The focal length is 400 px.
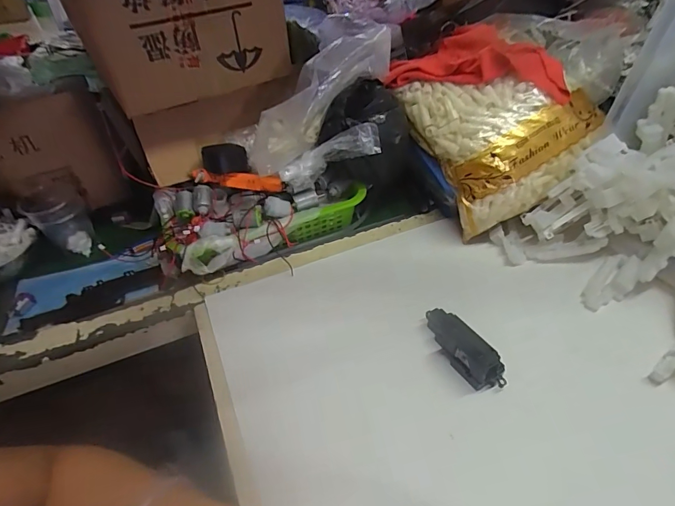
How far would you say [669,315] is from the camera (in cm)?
43.0

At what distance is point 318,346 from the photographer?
0.450m

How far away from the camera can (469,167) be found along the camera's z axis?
0.490 metres

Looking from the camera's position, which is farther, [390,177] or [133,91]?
[390,177]

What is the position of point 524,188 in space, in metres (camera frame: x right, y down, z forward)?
(0.226, -0.077, 0.481)

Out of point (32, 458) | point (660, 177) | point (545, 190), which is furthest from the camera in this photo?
point (545, 190)

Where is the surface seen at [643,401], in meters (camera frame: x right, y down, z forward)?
(0.293, 0.142, 0.368)

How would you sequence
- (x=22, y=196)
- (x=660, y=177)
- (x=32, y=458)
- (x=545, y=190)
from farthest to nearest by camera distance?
(x=22, y=196) > (x=545, y=190) > (x=660, y=177) > (x=32, y=458)

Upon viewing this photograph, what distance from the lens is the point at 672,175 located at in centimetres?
41.5

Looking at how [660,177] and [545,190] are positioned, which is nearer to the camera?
[660,177]

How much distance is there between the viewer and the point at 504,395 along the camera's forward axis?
0.383 m

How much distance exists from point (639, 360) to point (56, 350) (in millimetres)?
620

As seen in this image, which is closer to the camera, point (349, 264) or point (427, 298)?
point (427, 298)

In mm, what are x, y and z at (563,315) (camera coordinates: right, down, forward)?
(255, 71, 440)

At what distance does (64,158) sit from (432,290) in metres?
0.521

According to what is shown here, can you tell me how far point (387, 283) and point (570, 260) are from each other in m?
0.233

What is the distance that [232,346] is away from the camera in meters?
0.451

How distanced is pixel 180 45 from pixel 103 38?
0.236 feet

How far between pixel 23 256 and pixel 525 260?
2.105 ft

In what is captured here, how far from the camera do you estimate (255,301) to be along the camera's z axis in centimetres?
48.9

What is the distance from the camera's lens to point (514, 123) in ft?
1.563

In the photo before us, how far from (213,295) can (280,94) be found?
11.15 inches

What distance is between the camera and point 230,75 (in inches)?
19.98
